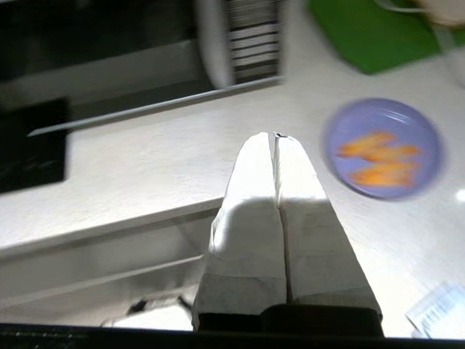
right or left: where does the microwave near [80, 50] have to go to get to the lavender plate near [372, 115]?
=> right
With an aperture of 93 millimetres, is the gripper wide enough for the lavender plate near [372, 115]?
=> no
Up or down in the image: which way must the microwave near [80, 50] move to reach the lavender plate near [372, 115]?
=> down
